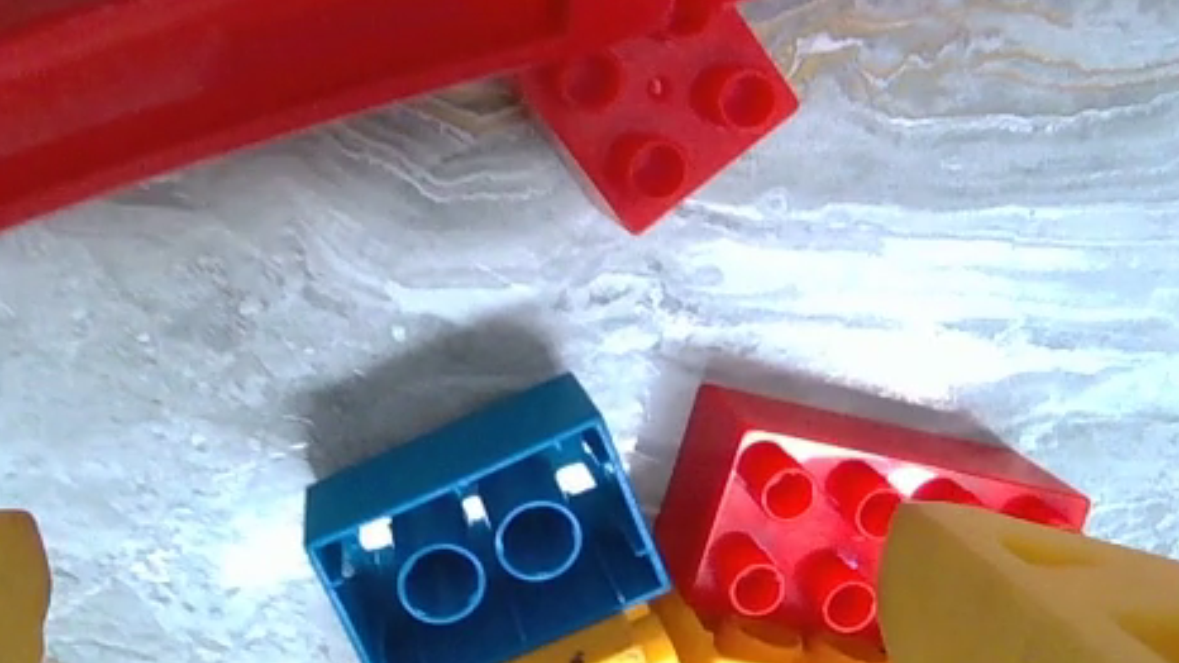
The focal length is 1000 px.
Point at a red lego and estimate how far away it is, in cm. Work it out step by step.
Pixel: (783, 494)
Endpoints: (849, 631), (891, 423)
Apparent size = sqrt((891 - 849)**2 + (631 - 423)**2) = 212 px
Actual size ~ 3.5 cm
Distance = focal length * actual size / apparent size = 1000 * 3.5 / 212 = 16.5 cm
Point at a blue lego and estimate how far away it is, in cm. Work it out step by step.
Pixel: (487, 537)
Endpoints: (432, 434), (528, 651)
Apparent size = sqrt((528 - 432)**2 + (651 - 434)**2) = 237 px
Actual size ~ 3.6 cm
Distance = focal length * actual size / apparent size = 1000 * 3.6 / 237 = 15.2 cm
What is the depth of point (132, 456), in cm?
16.3
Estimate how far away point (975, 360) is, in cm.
17.7
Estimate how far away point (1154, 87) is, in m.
0.172
